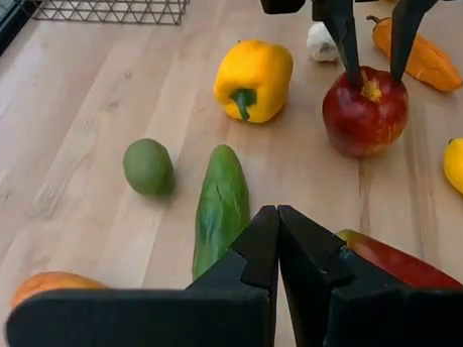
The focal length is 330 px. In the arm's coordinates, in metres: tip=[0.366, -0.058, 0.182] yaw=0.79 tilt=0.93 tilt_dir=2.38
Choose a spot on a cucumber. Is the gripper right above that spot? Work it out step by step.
Cucumber: pixel (220, 202)
Where the gripper would land: (264, 318)
Error right in the image ≈ -0.035 m
Error up in the image ≈ 0.084 m
Image right, in the arm's axes = (cos(yaw), sin(yaw)) = (cos(0.79), sin(0.79)) = (0.704, 0.710)
Image up, in the arm's axes = (-sin(yaw), cos(yaw)) = (-0.710, 0.704)
Move = error right · image right + error up · image up = -0.035 · (0.704, 0.710) + 0.084 · (-0.710, 0.704) = (-0.084, 0.034) m
New position = tip + move = (0.366, -0.058) + (-0.084, 0.034) = (0.282, -0.024) m
Length of the move = √((-0.084)² + 0.034²) = 0.091 m
Lined up (within 0.02 m)? 0.091 ≥ 0.02, so no
